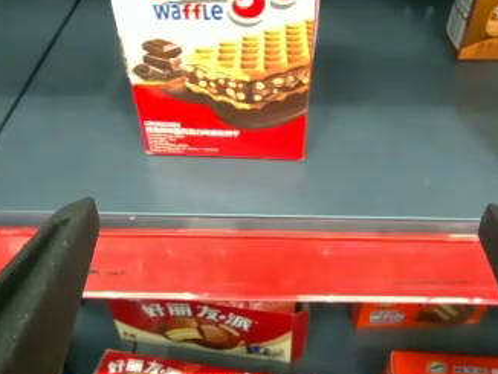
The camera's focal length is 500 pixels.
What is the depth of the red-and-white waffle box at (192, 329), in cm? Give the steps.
True size ≈ 26.5 cm
Endpoints: (117, 328), (305, 332)
Apparent size = √((305 - 117)² + (332 - 328)²) = 188 px
Distance = focal length · true size / apparent size = 500 · 26.5 / 188 = 70.5 cm
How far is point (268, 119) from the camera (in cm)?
31.4
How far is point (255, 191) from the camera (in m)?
0.311
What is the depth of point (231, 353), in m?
0.691
